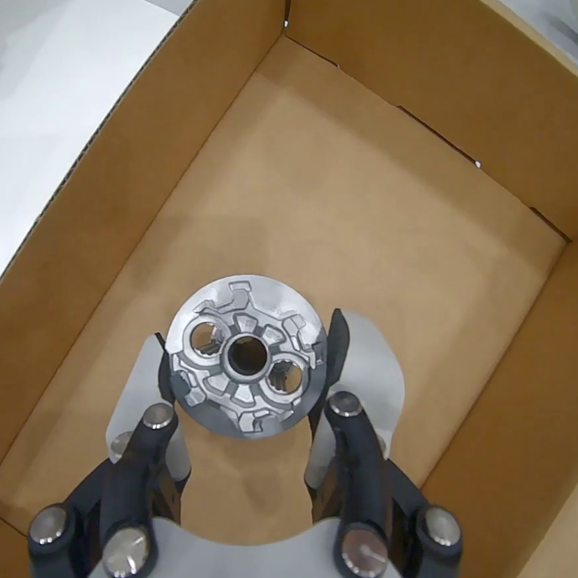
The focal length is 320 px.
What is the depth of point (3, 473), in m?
0.160
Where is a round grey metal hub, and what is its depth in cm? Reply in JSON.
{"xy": [243, 357], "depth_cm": 10.7}
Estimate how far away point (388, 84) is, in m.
0.164
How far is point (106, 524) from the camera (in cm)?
6.2
